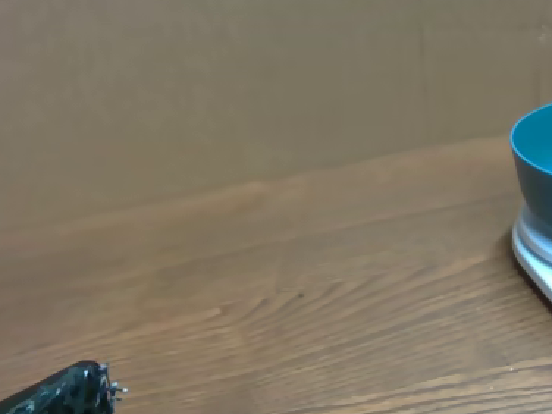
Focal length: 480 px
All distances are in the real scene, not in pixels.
The spot at (21,229) and the spot at (210,410) are 0.460 m apart.
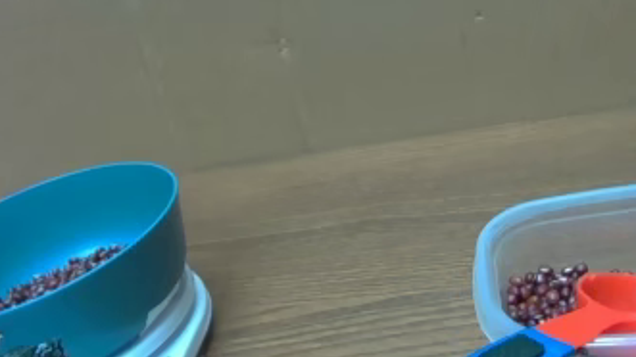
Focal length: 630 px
The spot at (625,217) and the spot at (611,14) are 0.289 m apart.
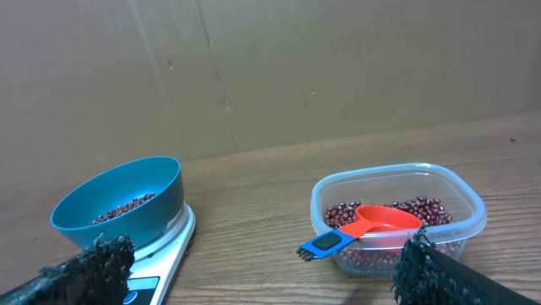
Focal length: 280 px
The spot at (177,213) and the spot at (234,130) are 0.305 m apart.
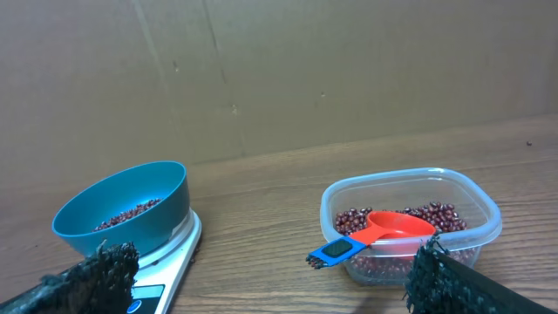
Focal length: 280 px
The spot at (338,190) and the spot at (289,251) are 0.102 m apart.
